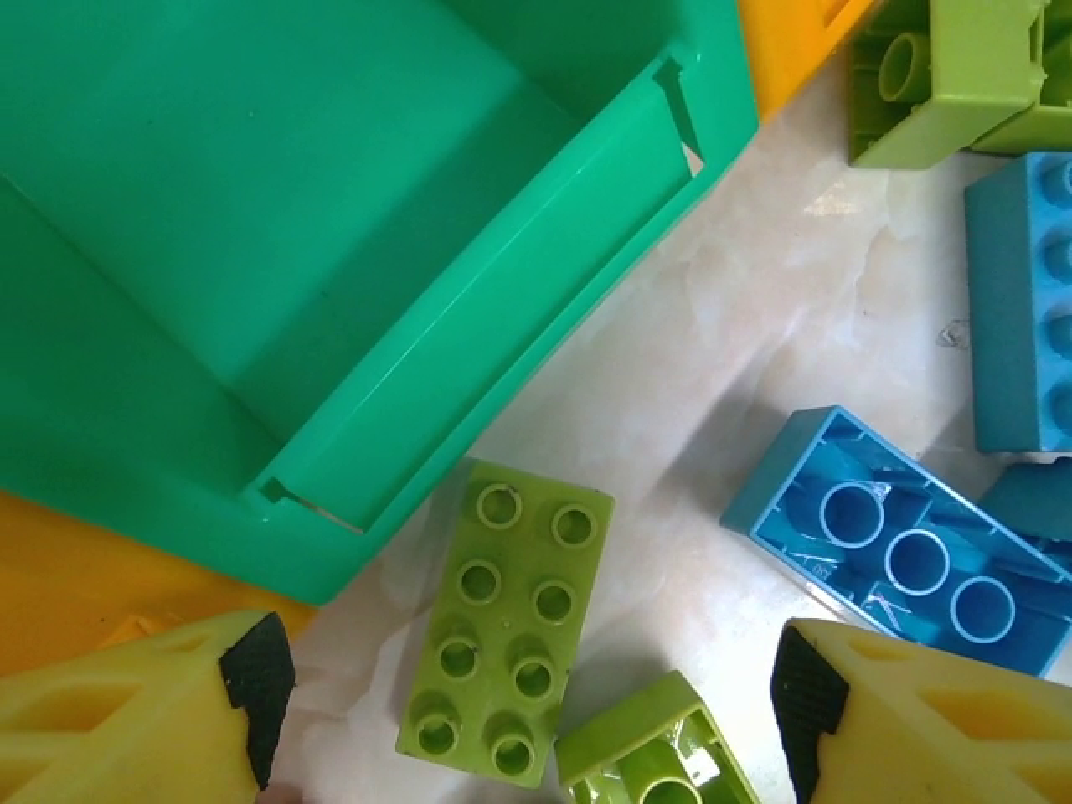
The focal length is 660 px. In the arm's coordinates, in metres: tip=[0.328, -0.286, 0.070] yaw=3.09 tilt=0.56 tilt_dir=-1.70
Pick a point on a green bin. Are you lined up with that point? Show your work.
Green bin: at (486, 335)
Spot straight below the gripper: (519, 592)
Offset right in the image ≈ -0.008 m
Offset up in the image ≈ 0.049 m
Image right, in the arm's axes = (cos(yaw), sin(yaw)) = (cos(3.09), sin(3.09)) = (-0.999, 0.052)
Image up, in the arm's axes = (-sin(yaw), cos(yaw)) = (-0.052, -0.999)
Move = offset right · image right + offset up · image up = -0.008 · (-0.999, 0.052) + 0.049 · (-0.052, -0.999) = (0.005, -0.049) m
Target = tip + move = (0.328, -0.286) + (0.005, -0.049) = (0.333, -0.335) m
Distance to move = √(0.005² + (-0.049)²) = 0.049 m
Lined up (within 0.02 m)? 0.049 ≥ 0.02, so no
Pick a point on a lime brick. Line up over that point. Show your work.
Lime brick: at (508, 623)
Spot straight below the gripper: (519, 592)
Offset right in the image ≈ -0.003 m
Offset up in the image ≈ -0.006 m
Image right, in the arm's axes = (cos(yaw), sin(yaw)) = (cos(3.09), sin(3.09)) = (-0.999, 0.052)
Image up, in the arm's axes = (-sin(yaw), cos(yaw)) = (-0.052, -0.999)
Move = offset right · image right + offset up · image up = -0.003 · (-0.999, 0.052) + (-0.006) · (-0.052, -0.999) = (0.003, 0.006) m
Target = tip + move = (0.328, -0.286) + (0.003, 0.006) = (0.331, -0.280) m
Distance to move = √(0.003² + 0.006²) = 0.007 m
Lined up to begin with (within 0.02 m)? 0.007 < 0.02, so yes
